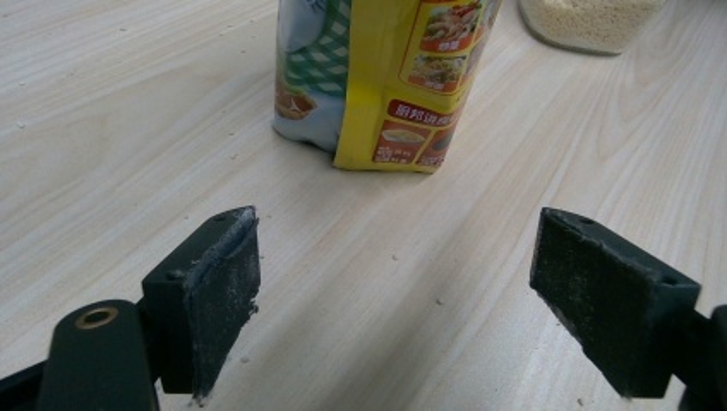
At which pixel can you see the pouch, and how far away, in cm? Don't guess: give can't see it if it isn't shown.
(386, 77), 13 cm

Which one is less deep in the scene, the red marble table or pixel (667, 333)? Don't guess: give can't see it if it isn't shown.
can't see it

